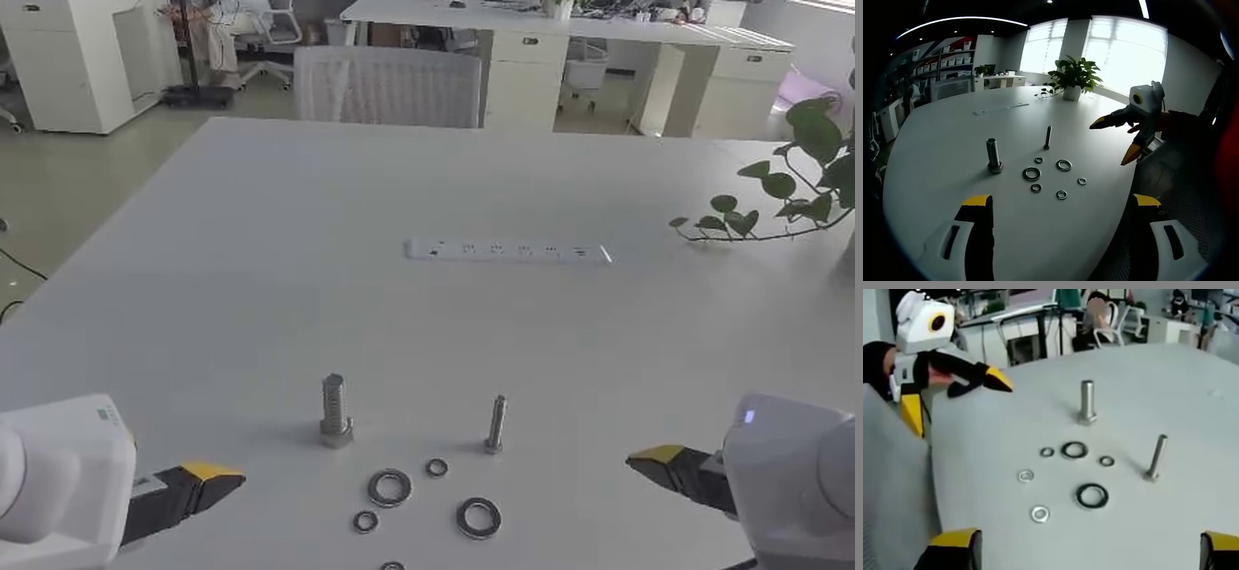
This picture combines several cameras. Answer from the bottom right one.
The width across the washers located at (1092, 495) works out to 0.033 m.
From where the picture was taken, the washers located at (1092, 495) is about 0.215 m away.
